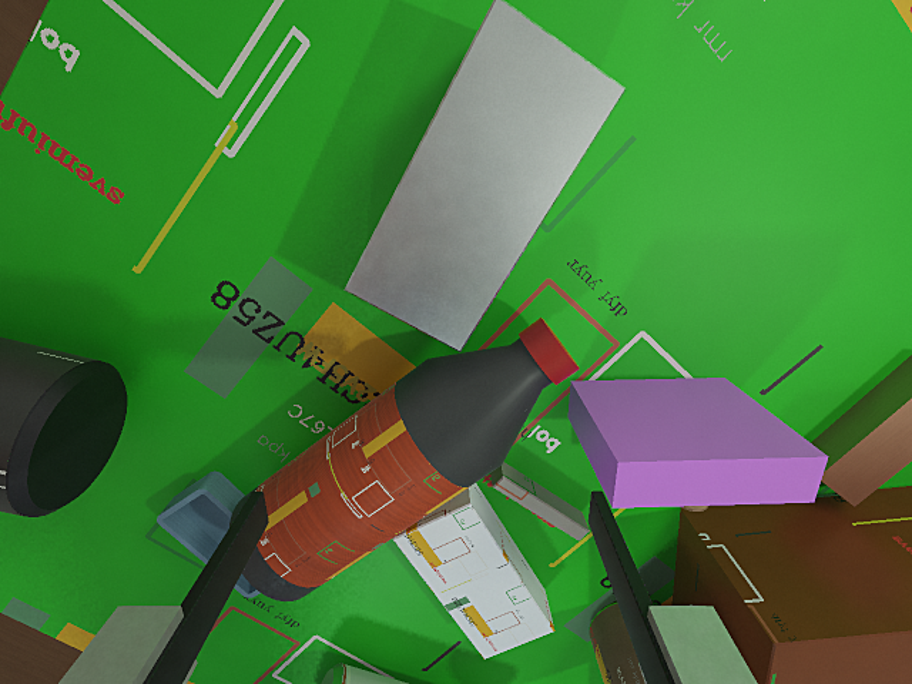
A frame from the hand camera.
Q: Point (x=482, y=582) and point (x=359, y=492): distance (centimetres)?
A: 11
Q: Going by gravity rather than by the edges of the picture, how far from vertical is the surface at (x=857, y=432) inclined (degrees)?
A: 1
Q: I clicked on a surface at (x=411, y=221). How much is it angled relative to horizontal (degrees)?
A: 0
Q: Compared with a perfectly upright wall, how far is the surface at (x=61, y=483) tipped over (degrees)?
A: 0
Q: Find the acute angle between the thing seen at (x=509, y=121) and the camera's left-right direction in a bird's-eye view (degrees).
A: 60
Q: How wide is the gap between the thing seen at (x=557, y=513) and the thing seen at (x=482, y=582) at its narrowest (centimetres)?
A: 1
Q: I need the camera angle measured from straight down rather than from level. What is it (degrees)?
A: 21
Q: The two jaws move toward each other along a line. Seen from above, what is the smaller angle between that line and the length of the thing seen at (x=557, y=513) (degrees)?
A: 38
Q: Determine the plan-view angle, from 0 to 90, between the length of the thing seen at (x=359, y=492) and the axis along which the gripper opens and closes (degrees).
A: 38
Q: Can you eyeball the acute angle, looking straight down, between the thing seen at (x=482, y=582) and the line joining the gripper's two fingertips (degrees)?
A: 62
